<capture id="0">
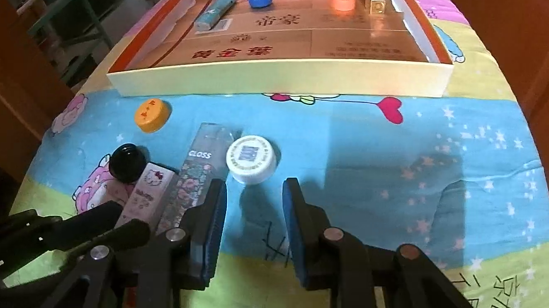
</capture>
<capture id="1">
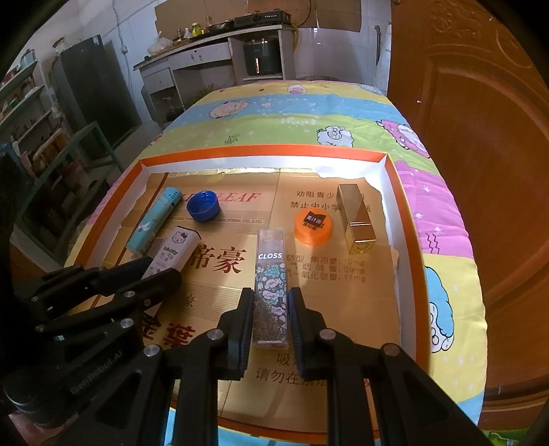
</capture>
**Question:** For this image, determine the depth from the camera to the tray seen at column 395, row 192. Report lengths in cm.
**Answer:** 15.7 centimeters

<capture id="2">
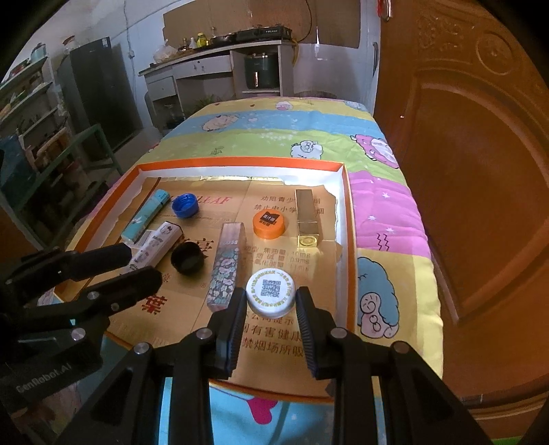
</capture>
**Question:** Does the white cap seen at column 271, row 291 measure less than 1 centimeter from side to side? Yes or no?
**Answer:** no

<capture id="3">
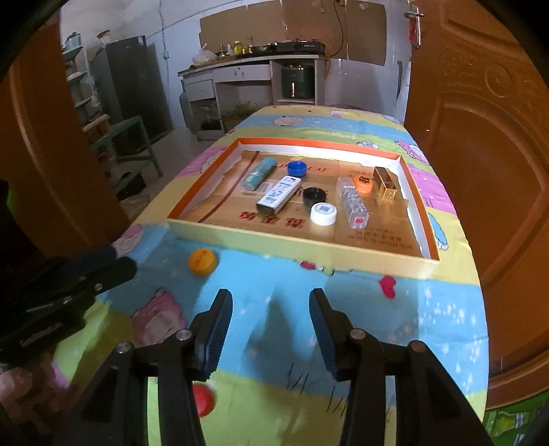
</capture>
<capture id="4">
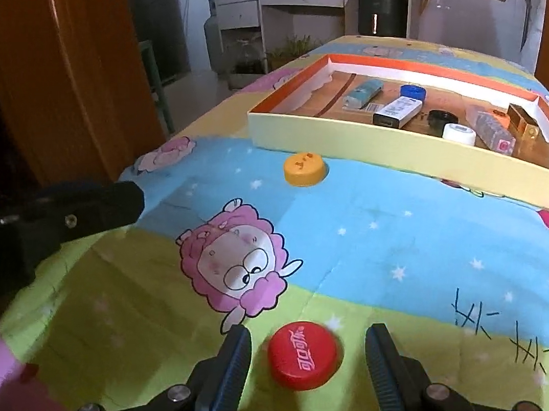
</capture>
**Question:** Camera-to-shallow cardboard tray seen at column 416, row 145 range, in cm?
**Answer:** 20.4 centimeters

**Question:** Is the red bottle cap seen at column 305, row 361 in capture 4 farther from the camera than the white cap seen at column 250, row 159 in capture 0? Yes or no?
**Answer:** no

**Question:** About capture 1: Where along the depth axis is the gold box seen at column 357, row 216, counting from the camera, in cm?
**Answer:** 15.1 centimeters

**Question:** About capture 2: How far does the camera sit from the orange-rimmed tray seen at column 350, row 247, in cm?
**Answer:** 15.7 centimeters

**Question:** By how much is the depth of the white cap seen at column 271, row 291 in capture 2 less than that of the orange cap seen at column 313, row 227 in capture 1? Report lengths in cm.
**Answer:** 3.8 centimeters

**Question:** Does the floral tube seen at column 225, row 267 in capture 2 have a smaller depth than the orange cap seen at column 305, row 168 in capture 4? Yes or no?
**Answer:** yes

